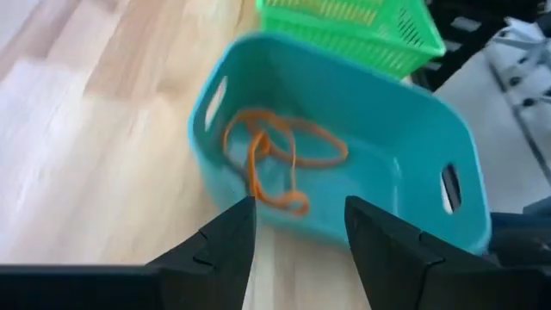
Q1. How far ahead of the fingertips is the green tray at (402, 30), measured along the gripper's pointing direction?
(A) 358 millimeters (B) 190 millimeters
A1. (B) 190 millimeters

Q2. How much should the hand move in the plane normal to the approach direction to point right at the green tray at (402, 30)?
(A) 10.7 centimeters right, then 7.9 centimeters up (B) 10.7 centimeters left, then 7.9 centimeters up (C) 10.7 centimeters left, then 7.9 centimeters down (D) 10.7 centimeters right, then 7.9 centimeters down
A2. (A) 10.7 centimeters right, then 7.9 centimeters up

